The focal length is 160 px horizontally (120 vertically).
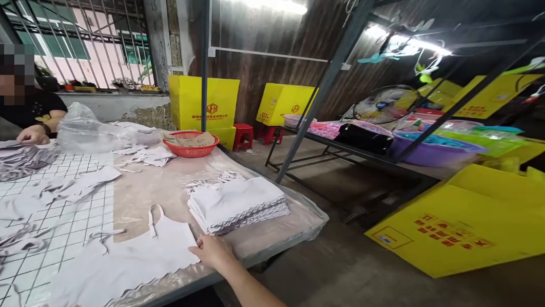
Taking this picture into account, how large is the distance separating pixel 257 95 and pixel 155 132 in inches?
76.70

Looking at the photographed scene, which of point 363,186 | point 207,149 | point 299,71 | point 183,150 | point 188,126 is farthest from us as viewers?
point 299,71

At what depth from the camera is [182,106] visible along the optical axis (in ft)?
5.134

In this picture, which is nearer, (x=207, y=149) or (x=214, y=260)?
(x=214, y=260)

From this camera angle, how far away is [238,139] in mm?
2384

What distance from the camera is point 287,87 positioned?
2473mm

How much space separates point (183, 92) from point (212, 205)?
1.616 meters

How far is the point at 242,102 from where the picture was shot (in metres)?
2.440

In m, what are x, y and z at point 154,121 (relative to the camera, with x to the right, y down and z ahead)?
(-1.464, -0.564, 1.787)

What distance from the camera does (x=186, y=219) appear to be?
0.422m

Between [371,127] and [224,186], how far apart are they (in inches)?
66.04

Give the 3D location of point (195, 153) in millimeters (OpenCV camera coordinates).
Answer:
(-401, -7, 805)

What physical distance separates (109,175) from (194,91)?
1423 mm

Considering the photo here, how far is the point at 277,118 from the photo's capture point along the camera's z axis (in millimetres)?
2576

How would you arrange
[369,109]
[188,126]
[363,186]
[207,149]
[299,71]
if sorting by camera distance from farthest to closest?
[299,71], [369,109], [363,186], [188,126], [207,149]

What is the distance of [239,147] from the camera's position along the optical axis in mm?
2406

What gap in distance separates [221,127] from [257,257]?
1829 millimetres

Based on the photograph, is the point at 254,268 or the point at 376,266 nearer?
the point at 254,268

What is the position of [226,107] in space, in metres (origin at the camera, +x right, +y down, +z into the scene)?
(-0.520, -0.702, 1.866)

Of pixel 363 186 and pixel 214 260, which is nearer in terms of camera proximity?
pixel 214 260

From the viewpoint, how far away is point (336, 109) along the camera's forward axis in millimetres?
4364

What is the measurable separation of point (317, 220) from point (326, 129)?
57.69 inches

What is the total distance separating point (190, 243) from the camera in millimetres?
356
